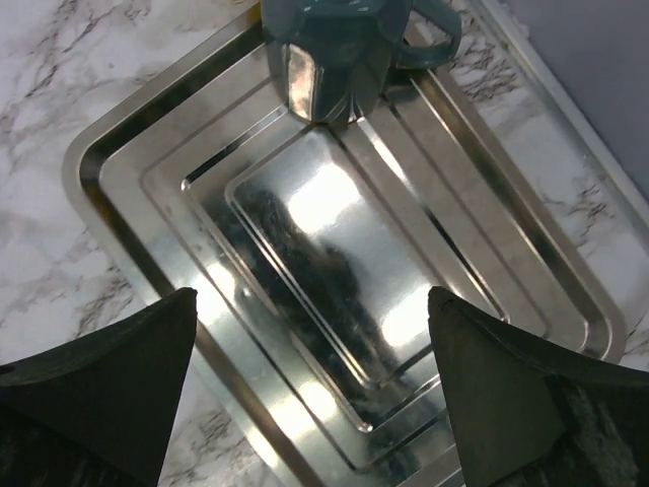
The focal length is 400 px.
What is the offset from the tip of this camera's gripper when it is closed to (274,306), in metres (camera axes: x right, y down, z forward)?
(-0.031, 0.023, 0.130)

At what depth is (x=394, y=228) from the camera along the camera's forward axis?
0.919ft

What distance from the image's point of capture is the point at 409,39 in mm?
276

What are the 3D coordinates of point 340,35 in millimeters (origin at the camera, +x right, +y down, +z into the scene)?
(6, -97, 183)

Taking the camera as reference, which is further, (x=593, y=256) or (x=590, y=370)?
(x=593, y=256)

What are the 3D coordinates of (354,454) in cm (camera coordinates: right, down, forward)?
(1.9, 14.8, 28.1)

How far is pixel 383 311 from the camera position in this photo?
281 millimetres

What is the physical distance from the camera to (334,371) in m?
0.28

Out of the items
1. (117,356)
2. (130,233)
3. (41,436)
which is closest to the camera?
(41,436)

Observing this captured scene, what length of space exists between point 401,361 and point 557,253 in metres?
0.13

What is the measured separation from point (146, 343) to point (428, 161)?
8.93 inches

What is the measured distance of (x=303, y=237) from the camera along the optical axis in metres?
0.28

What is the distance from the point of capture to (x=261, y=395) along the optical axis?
27.8cm

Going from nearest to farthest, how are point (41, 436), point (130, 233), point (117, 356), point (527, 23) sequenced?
point (41, 436) < point (117, 356) < point (130, 233) < point (527, 23)

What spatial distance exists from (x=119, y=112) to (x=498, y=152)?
0.860 ft

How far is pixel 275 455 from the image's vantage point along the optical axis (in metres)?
0.28

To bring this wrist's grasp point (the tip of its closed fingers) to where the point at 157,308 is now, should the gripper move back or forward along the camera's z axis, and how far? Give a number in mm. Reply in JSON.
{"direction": "back", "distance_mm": 28}

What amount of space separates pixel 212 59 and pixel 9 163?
0.16 m

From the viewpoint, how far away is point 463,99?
10.90 inches

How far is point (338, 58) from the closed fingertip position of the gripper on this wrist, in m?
0.12

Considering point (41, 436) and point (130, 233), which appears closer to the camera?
point (41, 436)

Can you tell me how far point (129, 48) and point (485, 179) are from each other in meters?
0.27

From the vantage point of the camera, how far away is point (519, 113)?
282mm

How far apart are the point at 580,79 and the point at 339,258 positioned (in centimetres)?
22.8

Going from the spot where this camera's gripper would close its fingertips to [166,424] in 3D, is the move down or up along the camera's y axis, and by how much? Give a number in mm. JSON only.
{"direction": "down", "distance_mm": 35}

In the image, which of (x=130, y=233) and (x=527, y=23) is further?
(x=527, y=23)

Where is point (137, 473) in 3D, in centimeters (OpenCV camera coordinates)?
(-4.9, 5.9, 10.2)
